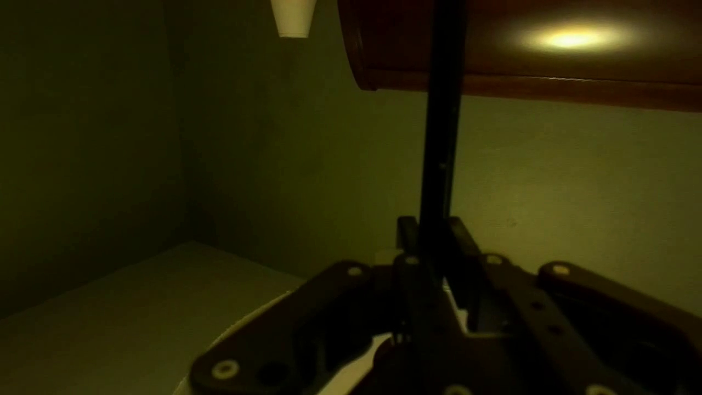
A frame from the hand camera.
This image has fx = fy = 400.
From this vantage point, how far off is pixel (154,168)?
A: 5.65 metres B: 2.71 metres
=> B
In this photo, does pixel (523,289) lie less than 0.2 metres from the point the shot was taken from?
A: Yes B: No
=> A
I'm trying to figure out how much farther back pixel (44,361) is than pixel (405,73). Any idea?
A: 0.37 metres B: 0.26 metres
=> B
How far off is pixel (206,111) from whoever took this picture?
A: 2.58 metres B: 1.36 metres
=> A
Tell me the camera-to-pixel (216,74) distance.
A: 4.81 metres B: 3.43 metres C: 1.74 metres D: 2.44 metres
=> D
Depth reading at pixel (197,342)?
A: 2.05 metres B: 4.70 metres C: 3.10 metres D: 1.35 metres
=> A
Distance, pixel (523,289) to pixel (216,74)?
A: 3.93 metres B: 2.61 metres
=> B
